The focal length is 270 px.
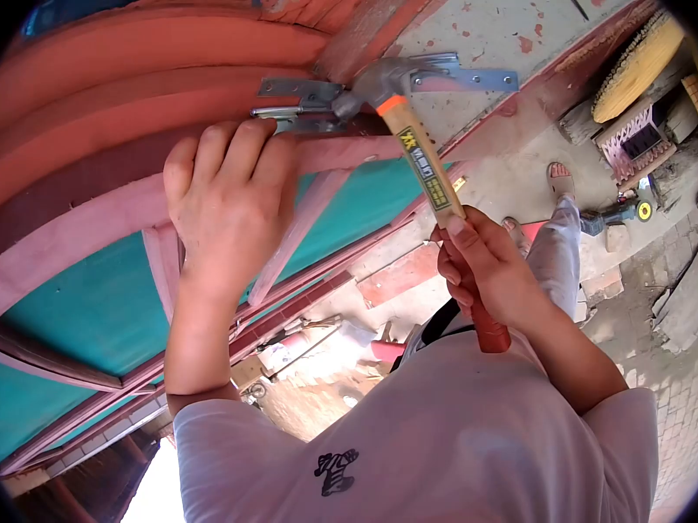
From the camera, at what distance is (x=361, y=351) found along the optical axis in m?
2.077

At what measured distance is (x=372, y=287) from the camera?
6.057 feet

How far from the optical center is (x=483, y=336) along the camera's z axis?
22.4 cm

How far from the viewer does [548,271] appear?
0.471 metres

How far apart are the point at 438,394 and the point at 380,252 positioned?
1.506 m

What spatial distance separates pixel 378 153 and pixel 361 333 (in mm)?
1899

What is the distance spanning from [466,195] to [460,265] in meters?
1.139

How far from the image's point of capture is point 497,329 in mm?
212

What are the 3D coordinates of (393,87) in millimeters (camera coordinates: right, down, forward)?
(38, -148, 190)

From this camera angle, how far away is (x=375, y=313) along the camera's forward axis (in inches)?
75.83

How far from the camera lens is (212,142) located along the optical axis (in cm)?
12.8

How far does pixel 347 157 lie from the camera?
275 mm

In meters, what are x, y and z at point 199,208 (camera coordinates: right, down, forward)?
(-0.089, -0.032, 0.139)

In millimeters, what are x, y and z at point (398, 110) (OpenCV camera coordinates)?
(41, -125, 193)

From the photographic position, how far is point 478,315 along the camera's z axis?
0.728 feet
